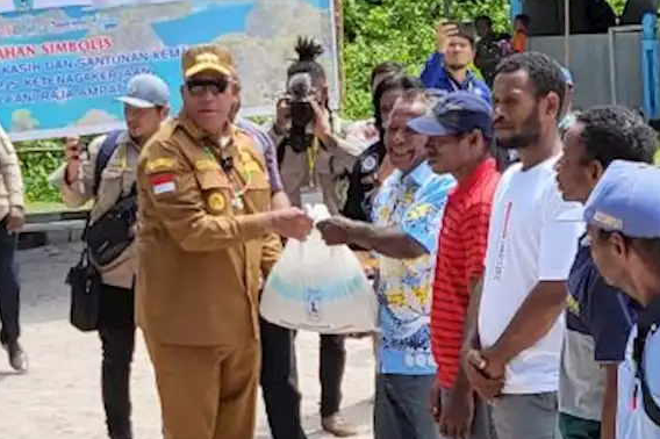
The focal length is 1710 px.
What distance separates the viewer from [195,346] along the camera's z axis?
21.0ft

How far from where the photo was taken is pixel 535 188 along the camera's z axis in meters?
5.00

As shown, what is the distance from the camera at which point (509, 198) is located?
5073 mm

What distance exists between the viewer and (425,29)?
871 inches

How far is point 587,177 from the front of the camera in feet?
14.9

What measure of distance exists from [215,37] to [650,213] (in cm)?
966

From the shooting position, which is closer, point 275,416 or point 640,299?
point 640,299

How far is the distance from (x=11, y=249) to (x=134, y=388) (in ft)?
4.17

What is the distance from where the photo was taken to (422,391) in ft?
21.2

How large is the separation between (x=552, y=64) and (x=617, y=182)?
149 cm

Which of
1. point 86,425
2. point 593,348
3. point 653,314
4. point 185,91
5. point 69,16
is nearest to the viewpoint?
point 653,314

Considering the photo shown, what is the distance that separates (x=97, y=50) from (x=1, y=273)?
3.19 meters

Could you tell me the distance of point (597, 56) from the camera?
21179 mm

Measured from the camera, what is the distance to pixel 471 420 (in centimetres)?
543

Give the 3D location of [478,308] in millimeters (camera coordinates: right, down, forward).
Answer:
(465, 279, 5381)

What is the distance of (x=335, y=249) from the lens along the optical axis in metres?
6.63

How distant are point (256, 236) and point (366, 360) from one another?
4175mm

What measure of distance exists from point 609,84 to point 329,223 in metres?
15.3

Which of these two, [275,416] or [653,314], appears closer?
[653,314]

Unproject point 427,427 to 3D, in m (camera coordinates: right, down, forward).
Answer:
(0.37, 0.79, 6.49)

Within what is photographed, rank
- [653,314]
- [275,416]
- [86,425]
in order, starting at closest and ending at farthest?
[653,314] < [275,416] < [86,425]

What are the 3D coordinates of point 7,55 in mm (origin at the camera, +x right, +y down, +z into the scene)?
(-2495, -1272, 13248)

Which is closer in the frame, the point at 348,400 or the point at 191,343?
the point at 191,343
